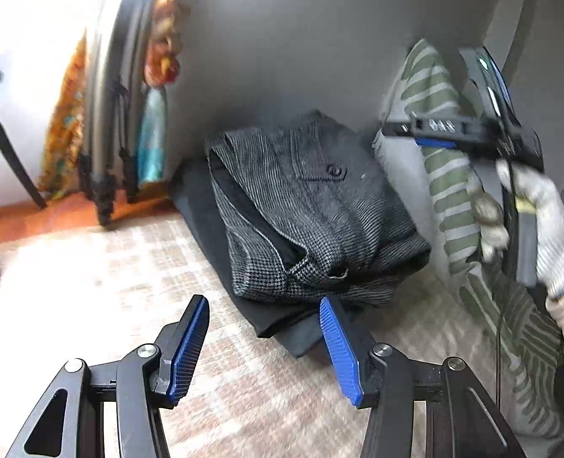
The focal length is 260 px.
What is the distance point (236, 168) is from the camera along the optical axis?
0.276m

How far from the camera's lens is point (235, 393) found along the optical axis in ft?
0.581

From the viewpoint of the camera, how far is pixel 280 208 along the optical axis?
0.234m

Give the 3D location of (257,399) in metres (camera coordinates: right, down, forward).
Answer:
(-0.018, 0.141, 0.180)

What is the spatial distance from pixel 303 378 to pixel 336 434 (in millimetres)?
65

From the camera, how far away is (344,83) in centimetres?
43.4

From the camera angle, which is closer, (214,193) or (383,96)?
(214,193)

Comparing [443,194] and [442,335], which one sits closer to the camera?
[442,335]

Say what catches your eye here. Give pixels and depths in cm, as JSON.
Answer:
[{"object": "grey wall", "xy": [312, 37], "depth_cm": 32.8}, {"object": "folded grey houndstooth wool pants", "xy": [312, 210], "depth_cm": 23.0}, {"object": "flat black garment", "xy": [283, 324], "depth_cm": 19.0}]

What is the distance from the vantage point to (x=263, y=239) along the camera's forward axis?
205mm

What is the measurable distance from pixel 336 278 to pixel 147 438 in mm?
164

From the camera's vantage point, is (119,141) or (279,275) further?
(119,141)

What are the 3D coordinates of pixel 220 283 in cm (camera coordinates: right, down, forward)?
(-6.3, 5.6, 25.8)

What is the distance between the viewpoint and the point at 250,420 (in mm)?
163

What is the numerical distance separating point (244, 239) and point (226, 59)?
0.837 feet

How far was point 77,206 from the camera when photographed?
0.253m

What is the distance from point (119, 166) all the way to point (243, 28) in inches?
9.50

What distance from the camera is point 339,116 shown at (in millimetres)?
487
